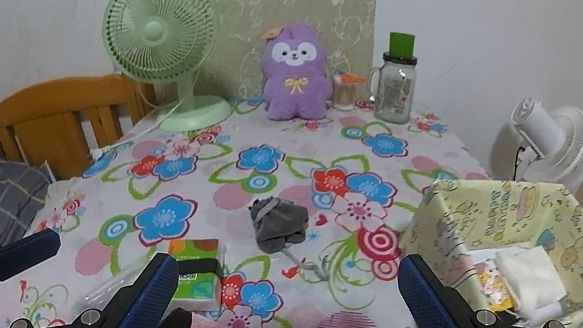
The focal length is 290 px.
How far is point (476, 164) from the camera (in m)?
0.431
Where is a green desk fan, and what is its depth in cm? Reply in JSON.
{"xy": [159, 29], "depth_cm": 39.0}
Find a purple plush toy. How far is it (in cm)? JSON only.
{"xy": [293, 59], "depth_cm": 54.1}
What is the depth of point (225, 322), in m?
0.224
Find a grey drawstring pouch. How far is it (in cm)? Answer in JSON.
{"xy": [280, 223], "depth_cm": 28.4}
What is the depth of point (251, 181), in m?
0.399
